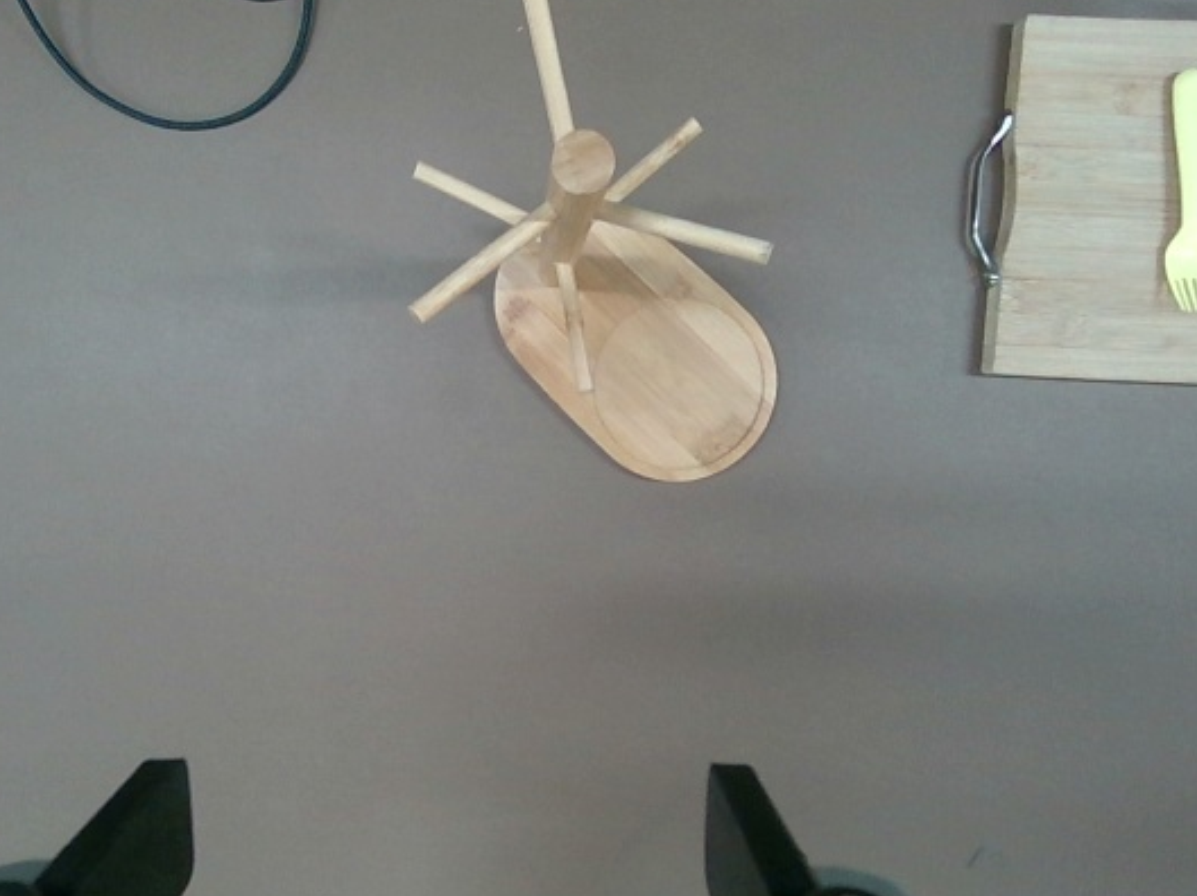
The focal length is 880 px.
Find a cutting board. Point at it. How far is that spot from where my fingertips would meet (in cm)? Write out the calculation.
Where the fingertips would meet: at (447, 814), depth ~ 16.4 cm
Cutting board: at (1080, 308), depth ~ 60.2 cm
Ahead = object depth - fingertip depth = 60.2 - 16.4 = 43.8 cm
Right of the fingertips ~ 41.0 cm
Down from the fingertips ~ -18.3 cm
Total distance = sqrt(ahead**2 + right**2 + down**2) = sqrt(43.8**2 + 41.0**2 + (-18.3)**2) = 62.7 cm
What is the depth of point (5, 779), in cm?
65.8
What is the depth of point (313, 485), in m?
0.636
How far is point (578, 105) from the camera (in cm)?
61.0
